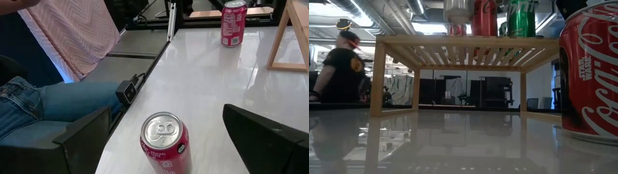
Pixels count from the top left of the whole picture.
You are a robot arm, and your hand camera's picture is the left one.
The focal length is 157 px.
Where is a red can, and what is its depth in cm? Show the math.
Pixel: (164, 142)
Opposite edges: (140, 142), (189, 142)
Span in pixels = 189 - 140 = 49 px
Actual span ~ 6.2 cm
Distance from the camera = focal length * actual span / span in pixels = 157 * 6.2 / 49 = 19.9 cm
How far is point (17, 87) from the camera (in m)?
0.544
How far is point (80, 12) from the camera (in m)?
1.963
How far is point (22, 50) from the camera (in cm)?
163.1
